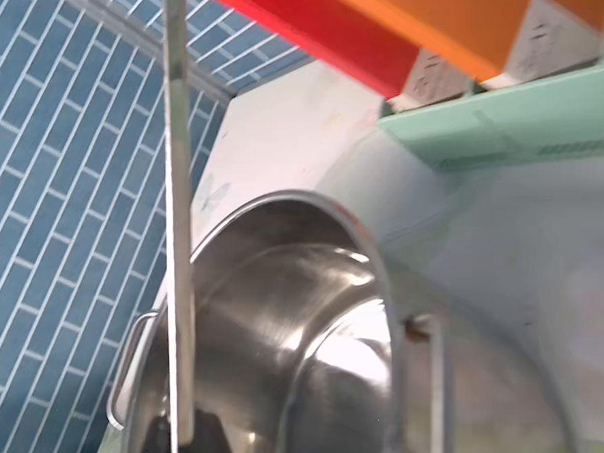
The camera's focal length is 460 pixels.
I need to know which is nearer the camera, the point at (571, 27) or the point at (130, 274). the point at (571, 27)
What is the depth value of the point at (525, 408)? around 311 millimeters
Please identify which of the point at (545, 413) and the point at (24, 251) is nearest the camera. the point at (545, 413)
